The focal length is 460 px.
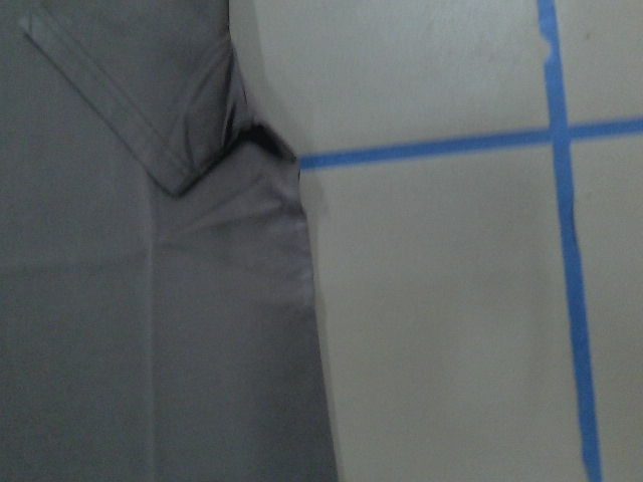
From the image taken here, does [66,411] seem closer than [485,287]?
No

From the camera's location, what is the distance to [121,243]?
308mm

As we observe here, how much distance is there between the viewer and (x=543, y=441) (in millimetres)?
273

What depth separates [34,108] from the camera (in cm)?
32.2

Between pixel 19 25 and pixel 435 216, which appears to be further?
pixel 19 25

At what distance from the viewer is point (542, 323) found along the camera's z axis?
27.4 cm

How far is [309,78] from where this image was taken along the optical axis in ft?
0.977

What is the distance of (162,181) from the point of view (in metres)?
0.303

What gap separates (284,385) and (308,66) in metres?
0.205

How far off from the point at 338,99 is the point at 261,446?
0.745 ft

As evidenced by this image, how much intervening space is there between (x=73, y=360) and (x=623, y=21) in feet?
1.331

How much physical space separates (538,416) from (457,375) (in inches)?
2.01

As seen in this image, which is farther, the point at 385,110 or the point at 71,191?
the point at 71,191

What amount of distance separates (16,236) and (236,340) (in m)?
0.172

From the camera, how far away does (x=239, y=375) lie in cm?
30.1

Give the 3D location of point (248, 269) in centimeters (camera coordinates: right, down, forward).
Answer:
(-4.8, 2.0, 30.1)

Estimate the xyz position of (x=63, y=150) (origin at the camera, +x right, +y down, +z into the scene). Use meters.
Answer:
(-0.176, -0.061, 0.316)

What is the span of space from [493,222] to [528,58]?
0.100 m

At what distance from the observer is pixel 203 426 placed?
0.999 feet

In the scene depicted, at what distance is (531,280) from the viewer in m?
0.276

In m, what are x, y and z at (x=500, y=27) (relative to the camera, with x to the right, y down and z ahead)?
(0.107, -0.128, 0.279)
